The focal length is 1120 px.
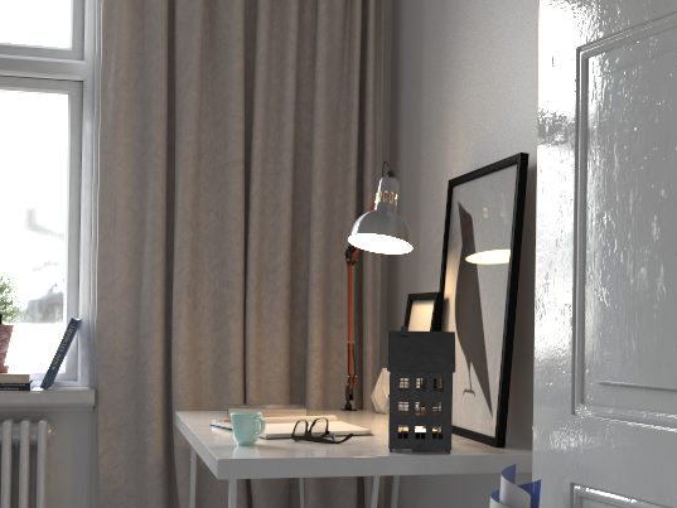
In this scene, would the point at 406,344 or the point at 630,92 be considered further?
the point at 406,344

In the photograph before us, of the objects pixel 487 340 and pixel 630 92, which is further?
pixel 487 340

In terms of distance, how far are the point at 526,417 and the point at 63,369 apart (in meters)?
1.63

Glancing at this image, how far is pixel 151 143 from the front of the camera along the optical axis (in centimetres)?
329

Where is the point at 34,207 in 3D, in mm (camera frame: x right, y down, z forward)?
(-916, -139, 3460)

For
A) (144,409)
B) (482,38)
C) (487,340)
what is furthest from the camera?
(144,409)

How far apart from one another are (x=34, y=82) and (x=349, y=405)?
1.36 metres

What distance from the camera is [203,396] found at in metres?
3.29

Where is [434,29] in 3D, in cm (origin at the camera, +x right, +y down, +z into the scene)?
(27, -63, 315)

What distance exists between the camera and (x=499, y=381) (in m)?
2.29

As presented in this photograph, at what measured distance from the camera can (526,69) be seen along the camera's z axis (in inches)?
96.3

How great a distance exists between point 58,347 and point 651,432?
6.77 ft

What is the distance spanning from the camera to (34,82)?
3459mm

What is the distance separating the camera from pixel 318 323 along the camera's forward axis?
3302 mm

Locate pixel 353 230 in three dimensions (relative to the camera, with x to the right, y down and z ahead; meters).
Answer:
(0.04, -0.06, 2.77)

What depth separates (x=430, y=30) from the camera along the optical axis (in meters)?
3.18

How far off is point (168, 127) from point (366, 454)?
1.55 meters

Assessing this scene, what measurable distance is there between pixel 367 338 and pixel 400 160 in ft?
1.84

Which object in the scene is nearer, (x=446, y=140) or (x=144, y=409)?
(x=446, y=140)

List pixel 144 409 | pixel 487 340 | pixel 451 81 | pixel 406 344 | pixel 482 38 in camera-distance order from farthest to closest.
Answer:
pixel 144 409 → pixel 451 81 → pixel 482 38 → pixel 487 340 → pixel 406 344

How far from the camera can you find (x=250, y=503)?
334 cm

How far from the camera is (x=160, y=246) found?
3276 mm

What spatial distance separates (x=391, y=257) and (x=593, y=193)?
1744 millimetres
